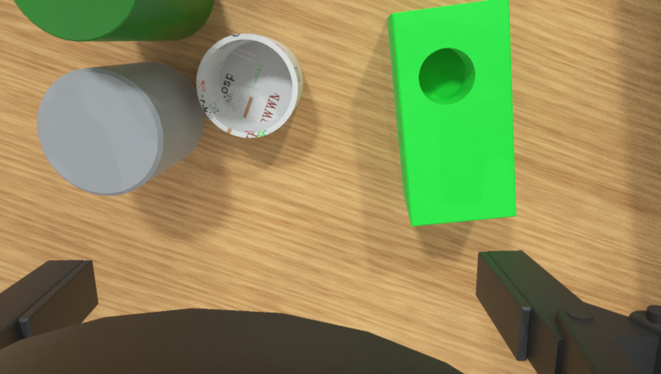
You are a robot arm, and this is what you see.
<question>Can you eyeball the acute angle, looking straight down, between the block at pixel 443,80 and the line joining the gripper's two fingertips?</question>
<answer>84°.</answer>
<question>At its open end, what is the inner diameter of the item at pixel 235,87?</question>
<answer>3.1 cm.</answer>
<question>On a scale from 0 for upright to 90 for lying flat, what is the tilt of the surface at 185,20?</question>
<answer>0°.</answer>
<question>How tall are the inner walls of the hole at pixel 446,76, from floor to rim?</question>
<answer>1.7 cm.</answer>
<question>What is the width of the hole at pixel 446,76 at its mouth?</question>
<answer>1.7 cm.</answer>
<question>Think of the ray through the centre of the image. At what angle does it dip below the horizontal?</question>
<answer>74°.</answer>
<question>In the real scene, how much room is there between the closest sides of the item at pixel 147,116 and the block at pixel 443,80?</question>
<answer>7.3 cm.</answer>
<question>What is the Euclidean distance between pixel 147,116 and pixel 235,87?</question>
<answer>4.6 cm.</answer>
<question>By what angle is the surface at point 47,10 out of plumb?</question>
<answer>90°.</answer>
